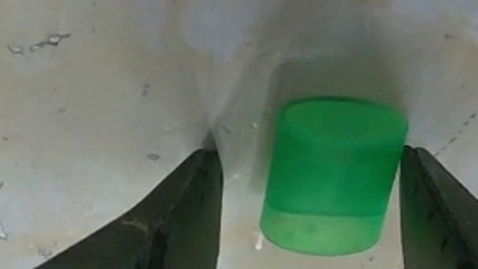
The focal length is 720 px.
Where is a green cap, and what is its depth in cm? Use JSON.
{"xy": [338, 142], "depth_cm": 14.1}
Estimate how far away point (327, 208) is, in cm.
14.2
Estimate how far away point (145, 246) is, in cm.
9.0
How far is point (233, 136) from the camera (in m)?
0.15
